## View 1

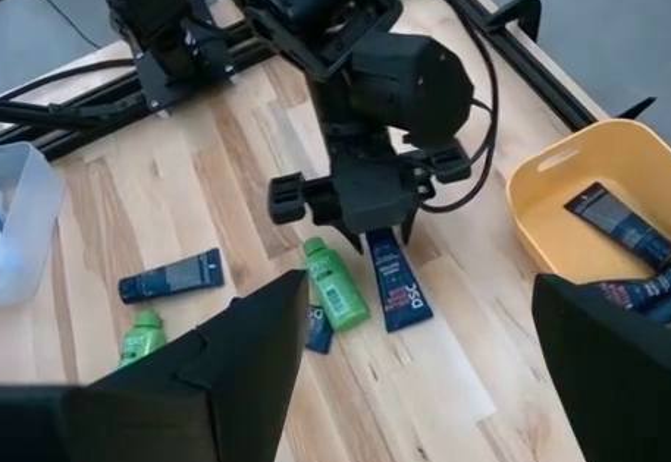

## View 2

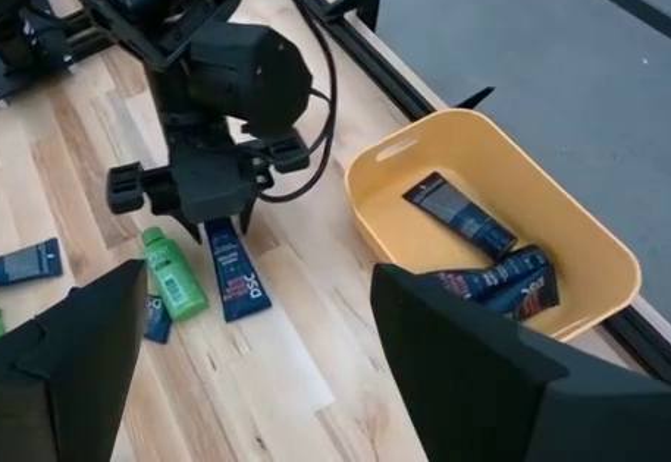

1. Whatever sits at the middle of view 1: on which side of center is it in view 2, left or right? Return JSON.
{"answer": "left"}
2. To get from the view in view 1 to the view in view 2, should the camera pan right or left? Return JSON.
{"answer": "right"}
